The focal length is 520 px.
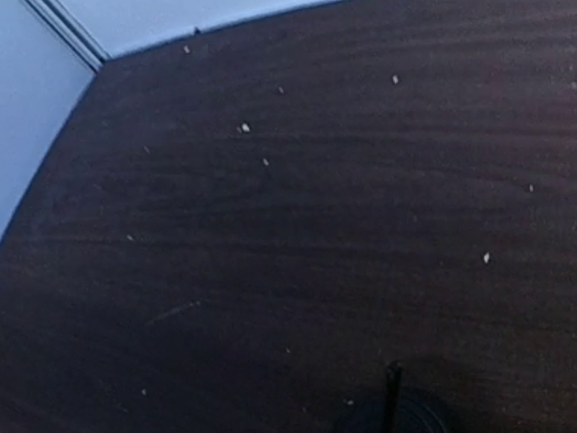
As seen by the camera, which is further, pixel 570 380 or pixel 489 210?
pixel 489 210

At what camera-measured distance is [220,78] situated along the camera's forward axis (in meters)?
0.523

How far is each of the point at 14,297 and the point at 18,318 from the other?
0.037 m

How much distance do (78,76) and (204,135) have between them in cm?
40.3

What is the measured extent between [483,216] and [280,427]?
17.5cm

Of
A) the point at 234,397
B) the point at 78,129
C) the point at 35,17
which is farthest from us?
the point at 35,17

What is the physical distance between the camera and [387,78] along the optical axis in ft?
1.313

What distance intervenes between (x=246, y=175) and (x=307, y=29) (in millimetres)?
183

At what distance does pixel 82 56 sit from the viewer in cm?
75.4

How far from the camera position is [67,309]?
44.6cm

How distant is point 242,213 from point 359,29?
20.9 centimetres

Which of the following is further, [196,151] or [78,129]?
[78,129]

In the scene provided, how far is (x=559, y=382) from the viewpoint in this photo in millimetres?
221

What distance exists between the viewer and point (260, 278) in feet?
1.153

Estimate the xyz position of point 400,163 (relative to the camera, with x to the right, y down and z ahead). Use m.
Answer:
(0.076, -0.037, 0.346)

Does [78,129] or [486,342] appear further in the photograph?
[78,129]

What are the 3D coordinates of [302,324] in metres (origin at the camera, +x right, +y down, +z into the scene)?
(0.009, 0.067, 0.315)

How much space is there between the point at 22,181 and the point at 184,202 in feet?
1.148

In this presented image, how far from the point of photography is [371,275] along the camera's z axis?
1.018 feet

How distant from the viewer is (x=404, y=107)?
0.375 m

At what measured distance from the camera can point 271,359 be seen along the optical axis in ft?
1.026

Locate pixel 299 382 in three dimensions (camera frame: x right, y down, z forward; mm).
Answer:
(6, 98, 295)

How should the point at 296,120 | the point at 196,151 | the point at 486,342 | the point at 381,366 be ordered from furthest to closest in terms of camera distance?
the point at 196,151 > the point at 296,120 > the point at 381,366 > the point at 486,342
